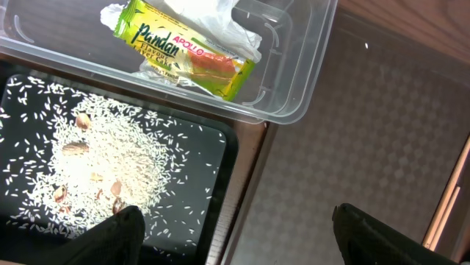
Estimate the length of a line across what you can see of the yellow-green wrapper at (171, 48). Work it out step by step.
Real size ≈ 13.3 cm
Edge pixels: (119, 19), (240, 87)
Apparent size = √((240 − 119)² + (87 − 19)²) = 139 px
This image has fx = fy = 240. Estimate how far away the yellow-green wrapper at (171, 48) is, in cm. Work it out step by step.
Distance = focal length × real size / apparent size = 240 × 13.3 / 139 = 23.0 cm
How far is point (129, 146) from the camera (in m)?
0.28
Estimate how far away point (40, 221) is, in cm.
26.8
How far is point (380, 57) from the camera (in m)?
0.31
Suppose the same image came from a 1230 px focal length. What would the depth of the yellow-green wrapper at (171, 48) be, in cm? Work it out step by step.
Distance = focal length × real size / apparent size = 1230 × 13.3 / 139 = 117.7 cm
